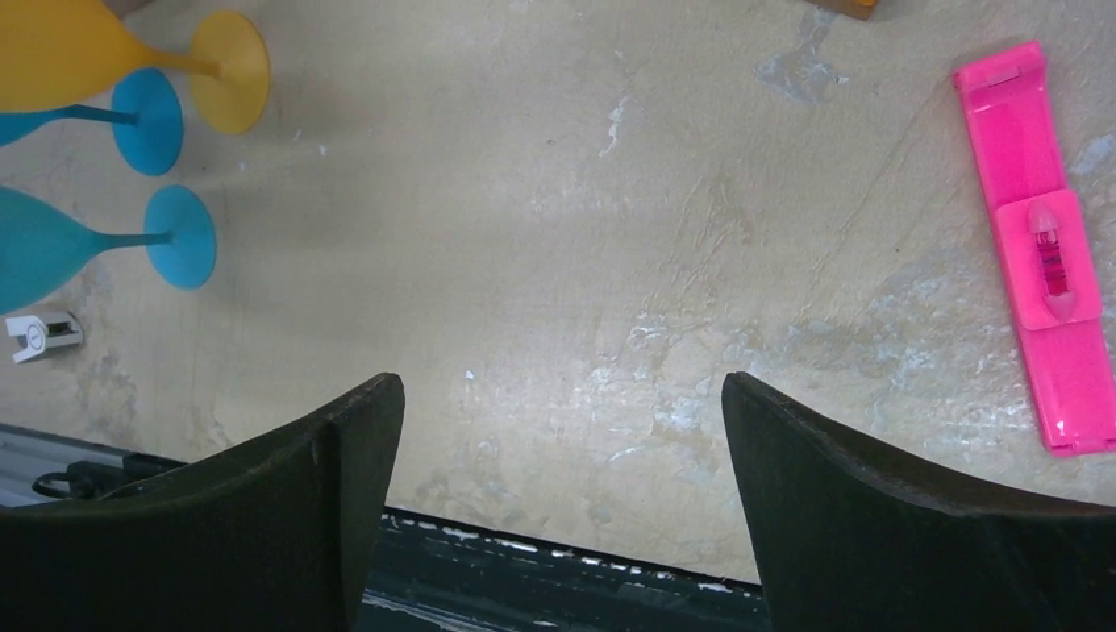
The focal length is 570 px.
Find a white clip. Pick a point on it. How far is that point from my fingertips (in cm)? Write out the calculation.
Where the fingertips would meet: at (562, 384), depth ~ 15.0 cm
White clip: at (48, 329), depth ~ 46.2 cm
Forward = object depth - fingertip depth = 46.2 - 15.0 = 31.2 cm
Right of the fingertips ~ -42.4 cm
Down from the fingertips ~ -1.2 cm
Distance = sqrt(forward**2 + right**2 + down**2) = sqrt(31.2**2 + (-42.4)**2 + (-1.2)**2) = 52.7 cm
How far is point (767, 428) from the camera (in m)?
0.117
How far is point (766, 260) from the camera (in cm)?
26.2
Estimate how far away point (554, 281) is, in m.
0.304
